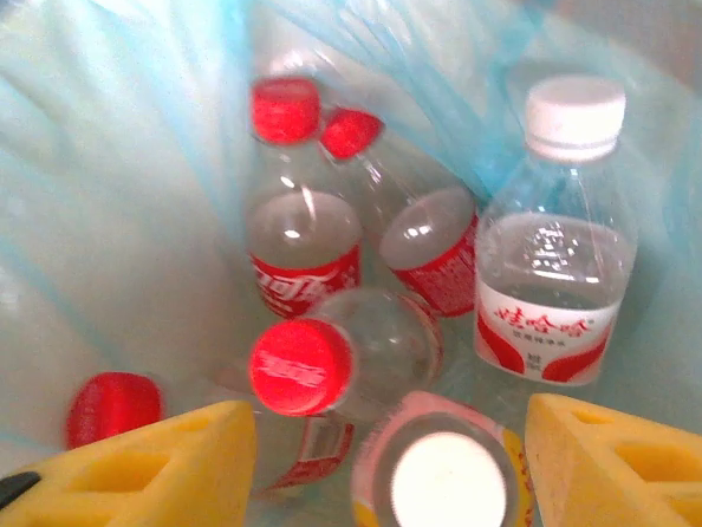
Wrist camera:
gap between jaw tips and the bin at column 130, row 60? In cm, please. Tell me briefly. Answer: Looks like 12.6 centimeters.
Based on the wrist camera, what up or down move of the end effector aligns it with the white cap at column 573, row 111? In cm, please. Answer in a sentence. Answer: That's 4.6 centimeters up, gripper frame.
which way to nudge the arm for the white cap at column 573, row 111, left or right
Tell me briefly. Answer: Right.
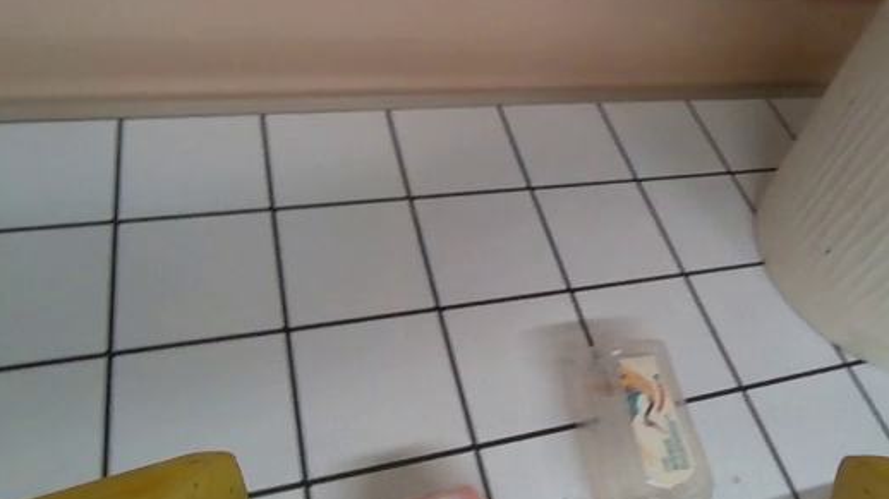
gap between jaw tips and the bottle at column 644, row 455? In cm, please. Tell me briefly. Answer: Looks like 29.9 centimeters.
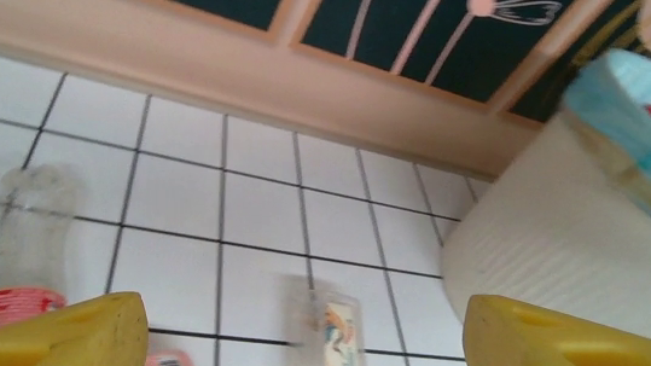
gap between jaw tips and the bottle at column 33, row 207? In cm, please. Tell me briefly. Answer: Looks like 42.3 centimeters.
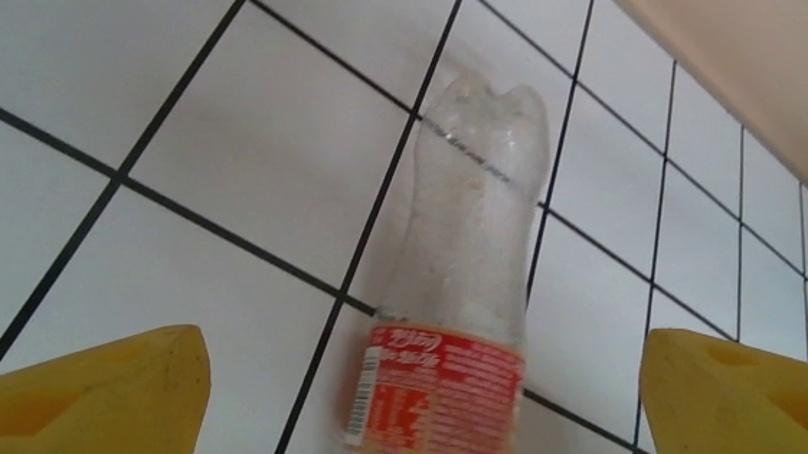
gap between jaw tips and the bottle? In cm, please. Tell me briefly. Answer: Looks like 11.2 centimeters.
